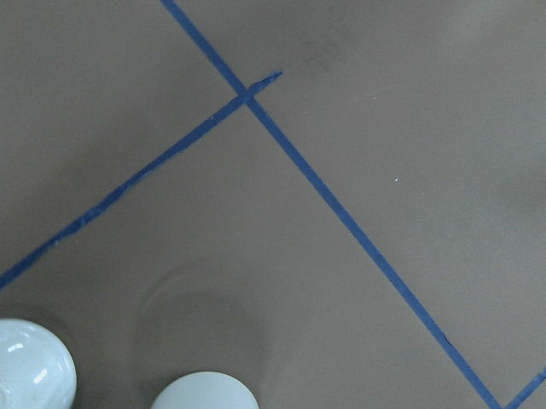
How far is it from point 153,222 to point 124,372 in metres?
0.133

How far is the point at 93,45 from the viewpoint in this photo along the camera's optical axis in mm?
341

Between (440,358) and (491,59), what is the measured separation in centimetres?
29.7

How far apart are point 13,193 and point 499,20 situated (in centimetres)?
47.9

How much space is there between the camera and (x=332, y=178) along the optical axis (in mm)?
367

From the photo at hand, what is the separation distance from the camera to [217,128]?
35.4cm

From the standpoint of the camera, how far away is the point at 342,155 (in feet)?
1.209

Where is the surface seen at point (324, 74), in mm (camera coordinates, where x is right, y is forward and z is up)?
(48, 367, 122)

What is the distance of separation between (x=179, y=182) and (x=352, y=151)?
0.529ft

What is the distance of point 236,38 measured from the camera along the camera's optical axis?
1.168ft

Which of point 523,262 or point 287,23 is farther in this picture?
point 523,262

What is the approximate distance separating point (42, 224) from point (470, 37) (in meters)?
0.432

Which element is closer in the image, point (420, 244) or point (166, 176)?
point (166, 176)

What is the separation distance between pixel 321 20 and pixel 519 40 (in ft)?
0.665

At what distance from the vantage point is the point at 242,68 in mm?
357

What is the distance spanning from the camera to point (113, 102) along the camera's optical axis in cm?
34.2

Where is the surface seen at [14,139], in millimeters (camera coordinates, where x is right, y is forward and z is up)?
(-217, 332, 56)

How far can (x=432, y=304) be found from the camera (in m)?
0.380

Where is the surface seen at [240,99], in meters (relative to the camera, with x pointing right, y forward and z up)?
(-0.030, 0.356, 0.096)

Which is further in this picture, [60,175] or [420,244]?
[420,244]

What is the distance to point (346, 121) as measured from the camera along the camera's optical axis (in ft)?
1.211
